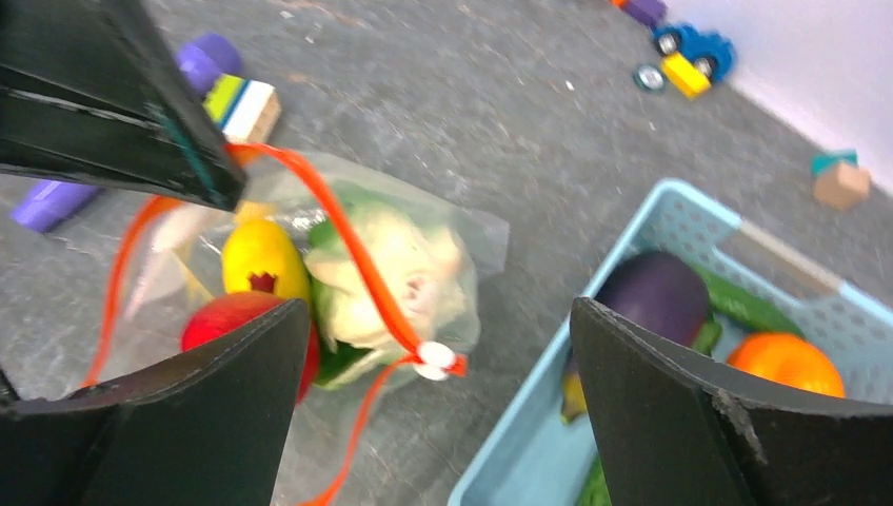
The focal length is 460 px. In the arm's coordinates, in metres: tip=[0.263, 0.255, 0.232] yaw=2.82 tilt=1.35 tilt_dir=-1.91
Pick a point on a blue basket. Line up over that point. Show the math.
Blue basket: at (529, 468)
Spot straight below the gripper: (430, 345)
Gap right in the image ≈ 0.083 m
Gap up in the image ≈ -0.044 m
Image right, in the arm's axes = (cos(yaw), sin(yaw)) = (cos(2.82), sin(2.82)) = (-0.949, 0.316)
Image up, in the arm's axes = (-sin(yaw), cos(yaw)) = (-0.316, -0.949)
Move = gap right × image right + gap up × image up = 0.083 × (-0.949, 0.316) + (-0.044) × (-0.316, -0.949) = (-0.065, 0.068) m
Target = tip + move = (0.263, 0.255) + (-0.065, 0.068) = (0.198, 0.323) m
Distance to move = √((-0.065)² + 0.068²) = 0.094 m
Lined up before moving (within 0.02 m)? 0.094 ≥ 0.02, so no
